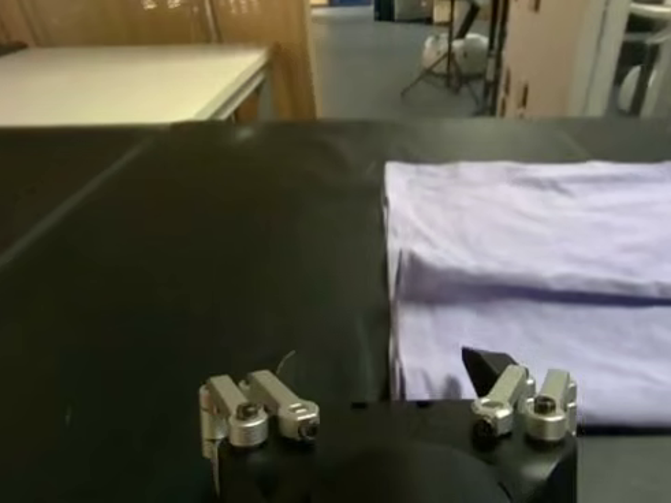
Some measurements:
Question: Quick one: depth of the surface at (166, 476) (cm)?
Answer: 22 centimetres

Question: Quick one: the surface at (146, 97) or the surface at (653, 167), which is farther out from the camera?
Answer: the surface at (146, 97)

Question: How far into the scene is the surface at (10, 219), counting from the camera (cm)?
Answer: 45 centimetres

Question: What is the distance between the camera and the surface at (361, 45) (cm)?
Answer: 462 centimetres

